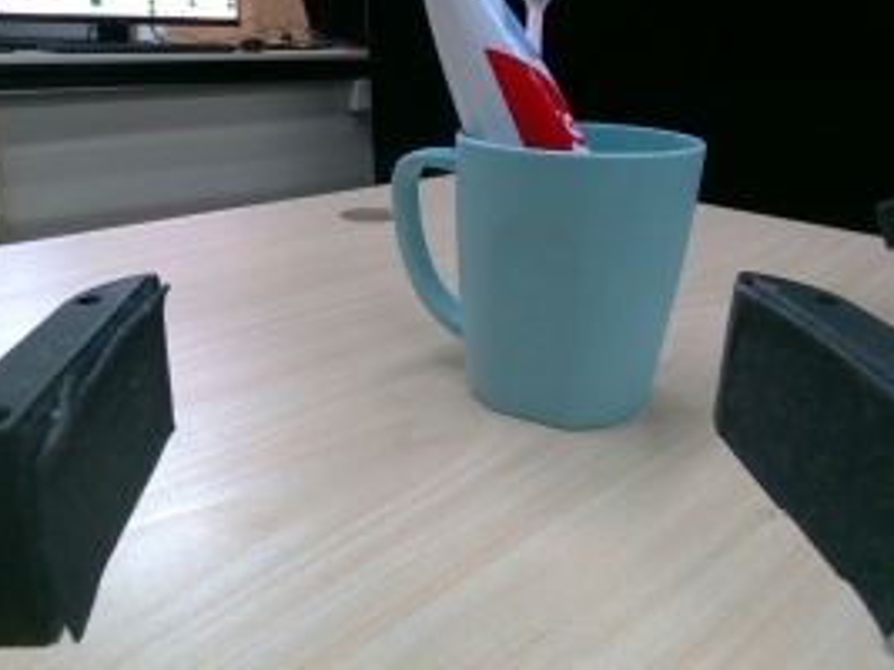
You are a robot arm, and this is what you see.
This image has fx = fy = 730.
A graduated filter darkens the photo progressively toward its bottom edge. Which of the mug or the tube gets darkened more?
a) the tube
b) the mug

b

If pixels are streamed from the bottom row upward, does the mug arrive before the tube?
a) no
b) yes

b

